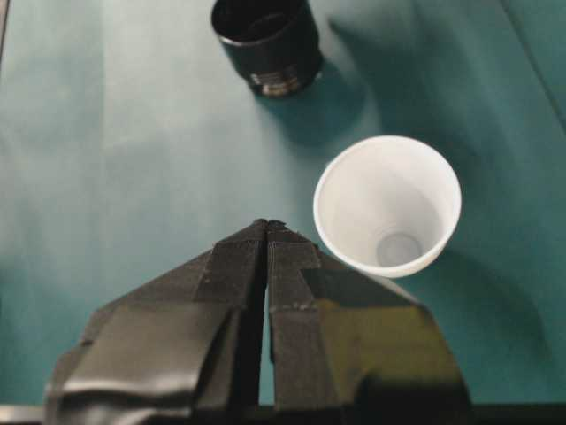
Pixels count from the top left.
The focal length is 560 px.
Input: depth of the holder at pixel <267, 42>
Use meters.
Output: 0.361 m.
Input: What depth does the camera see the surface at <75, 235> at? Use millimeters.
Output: 434 mm.
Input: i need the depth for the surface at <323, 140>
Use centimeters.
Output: 40.5 cm.
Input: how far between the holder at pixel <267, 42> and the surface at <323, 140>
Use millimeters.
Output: 82 mm.
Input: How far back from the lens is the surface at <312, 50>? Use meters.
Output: 0.400 m.
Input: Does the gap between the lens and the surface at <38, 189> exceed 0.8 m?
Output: Nope.
